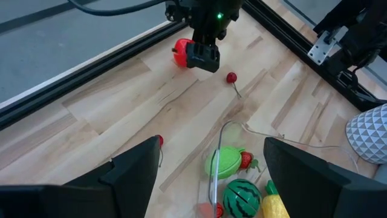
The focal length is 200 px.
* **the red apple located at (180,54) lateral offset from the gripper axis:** Left by 4 cm
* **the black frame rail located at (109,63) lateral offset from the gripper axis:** Left by 18 cm
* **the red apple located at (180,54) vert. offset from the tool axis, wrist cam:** Up by 3 cm
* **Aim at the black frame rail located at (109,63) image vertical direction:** Up
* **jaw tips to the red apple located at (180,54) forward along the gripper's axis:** 34 cm
